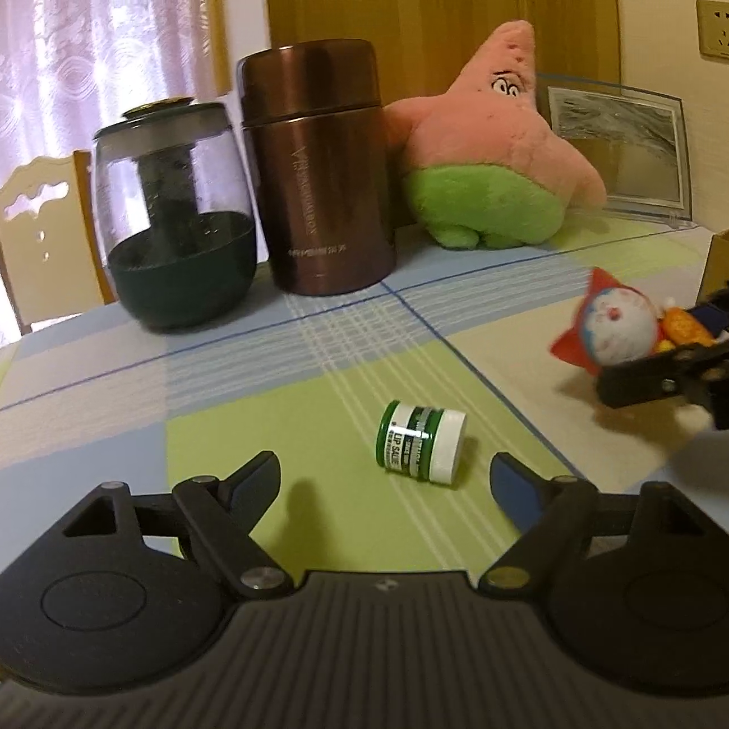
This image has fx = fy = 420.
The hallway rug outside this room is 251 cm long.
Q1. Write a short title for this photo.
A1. Gripper reaching for lip salve

Q2. Looking at the picture, what's the actual width of the jar @ x=420, y=442?
A2. approx. 3.4 centimeters

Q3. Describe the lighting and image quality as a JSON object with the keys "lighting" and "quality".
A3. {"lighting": "indoor, with bright daylight through a curtain at the left", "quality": "fairly clear, slightly soft in places"}

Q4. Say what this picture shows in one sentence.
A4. A black two-fingered gripper faces a small green-and-white lip salve jar on a checked tablecloth, with a pink starfish plush, a brown metallic flask and a clear-and-green container behind it.

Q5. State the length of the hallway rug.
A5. 251 cm

